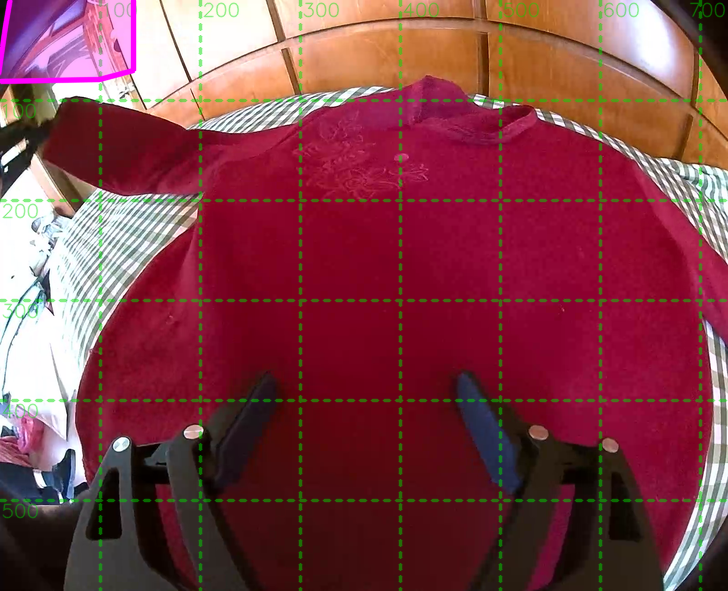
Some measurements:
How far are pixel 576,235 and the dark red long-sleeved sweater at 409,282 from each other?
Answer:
4.7 inches
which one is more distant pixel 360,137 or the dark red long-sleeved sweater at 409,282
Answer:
pixel 360,137
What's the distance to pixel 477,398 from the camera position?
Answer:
3.5 inches
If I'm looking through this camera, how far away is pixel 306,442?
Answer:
4.0 inches
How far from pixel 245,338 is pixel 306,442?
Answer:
2.4 inches
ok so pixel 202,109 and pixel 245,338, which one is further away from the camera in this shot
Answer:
pixel 202,109
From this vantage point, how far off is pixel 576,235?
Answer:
5.5 inches
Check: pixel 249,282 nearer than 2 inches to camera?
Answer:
no
